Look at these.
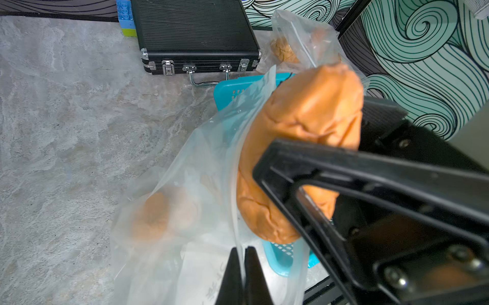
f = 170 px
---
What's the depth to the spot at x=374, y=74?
0.650 metres
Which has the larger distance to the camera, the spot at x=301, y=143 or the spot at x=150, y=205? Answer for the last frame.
the spot at x=150, y=205
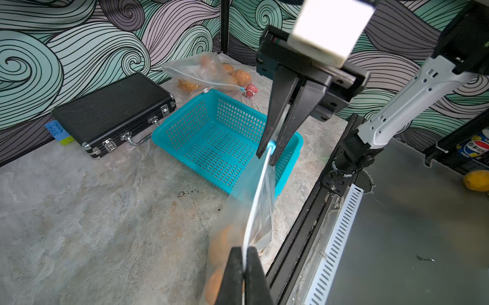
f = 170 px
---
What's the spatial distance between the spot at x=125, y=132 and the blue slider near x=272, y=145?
0.523 metres
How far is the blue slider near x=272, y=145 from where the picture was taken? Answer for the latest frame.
0.165 metres
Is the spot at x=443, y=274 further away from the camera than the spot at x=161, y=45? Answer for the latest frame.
no
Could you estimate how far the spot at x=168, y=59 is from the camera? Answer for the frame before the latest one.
0.389 metres
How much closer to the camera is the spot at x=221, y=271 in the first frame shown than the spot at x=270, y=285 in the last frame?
0.054 metres
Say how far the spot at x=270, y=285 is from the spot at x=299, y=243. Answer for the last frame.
0.117 metres
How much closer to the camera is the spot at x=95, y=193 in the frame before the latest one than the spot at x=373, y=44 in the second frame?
0.259 metres
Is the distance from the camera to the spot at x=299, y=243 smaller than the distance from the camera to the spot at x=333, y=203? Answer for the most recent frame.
yes
